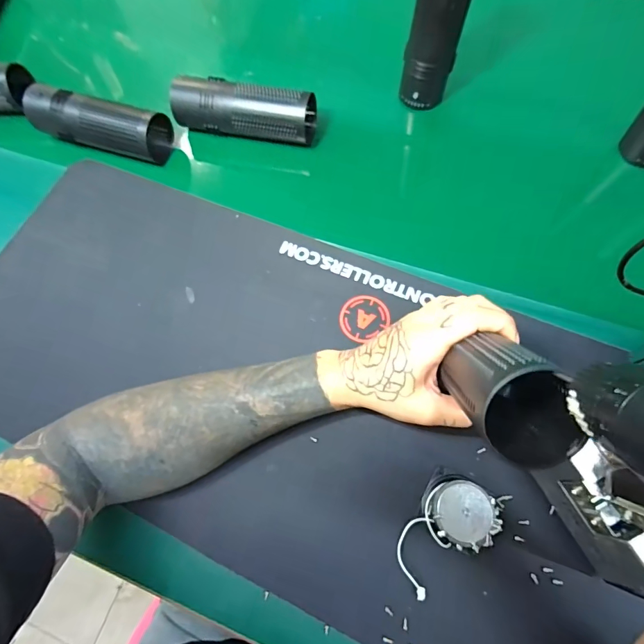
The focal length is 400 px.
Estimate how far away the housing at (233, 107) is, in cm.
46.9
